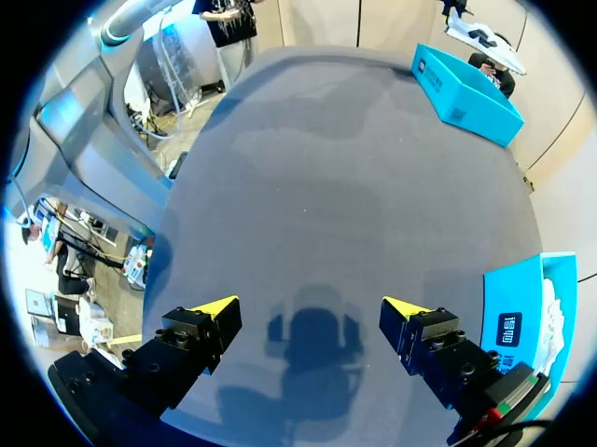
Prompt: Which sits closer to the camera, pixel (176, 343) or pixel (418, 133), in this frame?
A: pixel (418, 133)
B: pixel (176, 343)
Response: B

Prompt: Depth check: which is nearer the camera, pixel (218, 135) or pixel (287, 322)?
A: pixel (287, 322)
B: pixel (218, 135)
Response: A

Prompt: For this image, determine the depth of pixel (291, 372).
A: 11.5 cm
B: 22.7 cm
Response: B

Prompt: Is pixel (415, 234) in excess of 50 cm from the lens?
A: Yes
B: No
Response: B

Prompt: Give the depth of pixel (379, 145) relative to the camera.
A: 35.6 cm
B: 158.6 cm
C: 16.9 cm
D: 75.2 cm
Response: A

